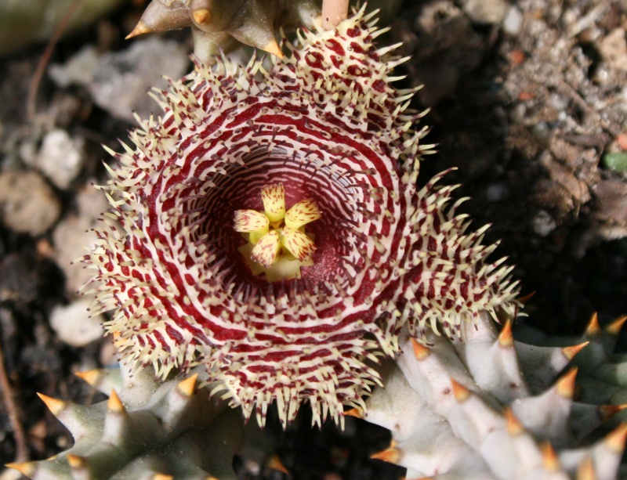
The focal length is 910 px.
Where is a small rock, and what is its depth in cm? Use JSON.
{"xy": [78, 238], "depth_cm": 10.8}
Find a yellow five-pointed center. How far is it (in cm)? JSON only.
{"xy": [277, 234], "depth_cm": 9.2}
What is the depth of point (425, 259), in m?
0.08
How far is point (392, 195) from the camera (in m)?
0.08
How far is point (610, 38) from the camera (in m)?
0.10
